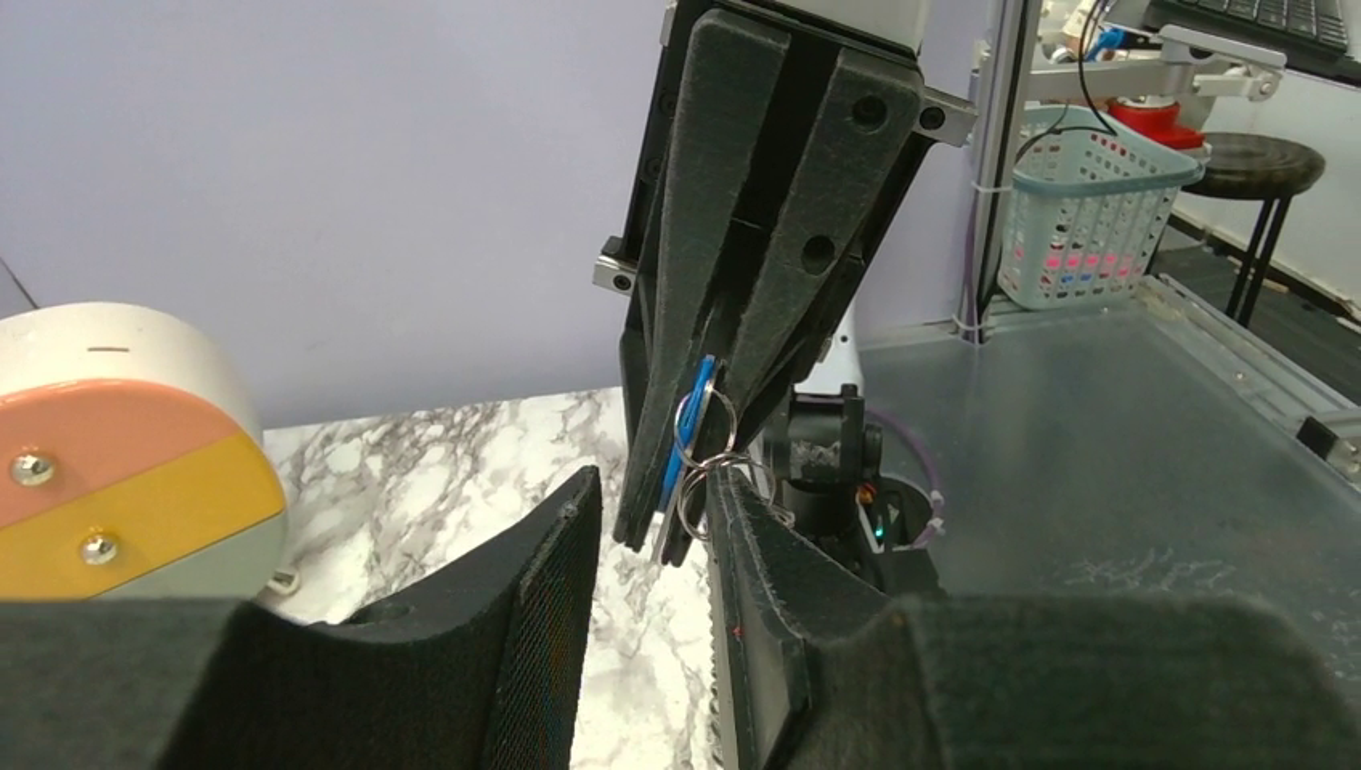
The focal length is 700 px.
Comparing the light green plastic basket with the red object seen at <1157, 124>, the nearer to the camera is the light green plastic basket.
